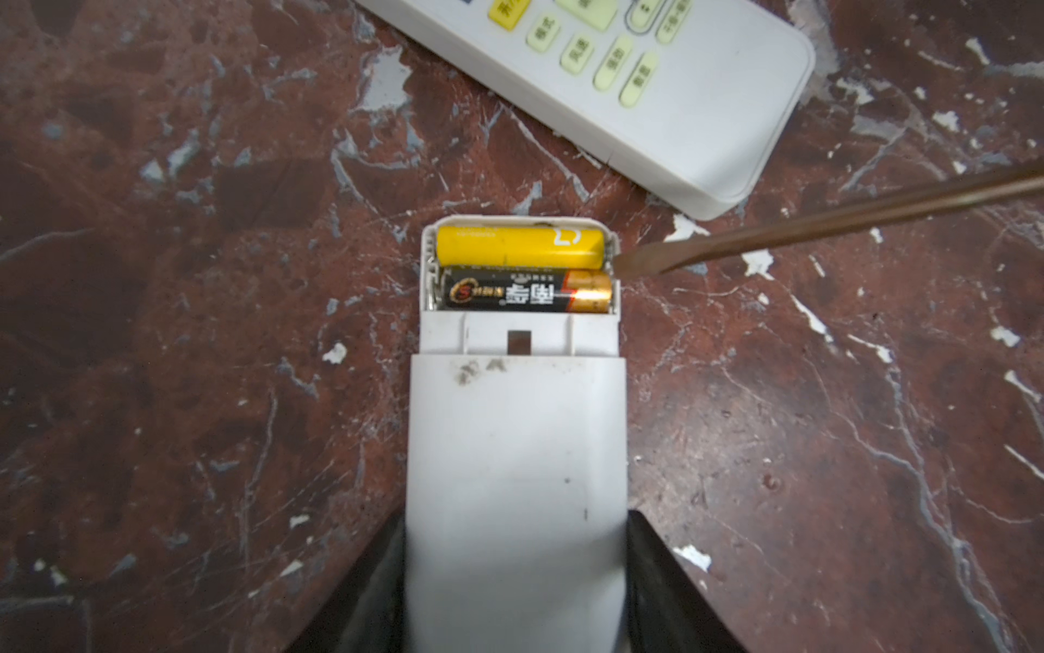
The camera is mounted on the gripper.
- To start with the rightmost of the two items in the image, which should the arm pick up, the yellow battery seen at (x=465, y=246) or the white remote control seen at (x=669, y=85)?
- The white remote control
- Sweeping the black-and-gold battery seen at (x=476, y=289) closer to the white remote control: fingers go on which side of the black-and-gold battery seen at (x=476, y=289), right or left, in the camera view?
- Left
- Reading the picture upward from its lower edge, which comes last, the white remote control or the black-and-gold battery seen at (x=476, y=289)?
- The white remote control
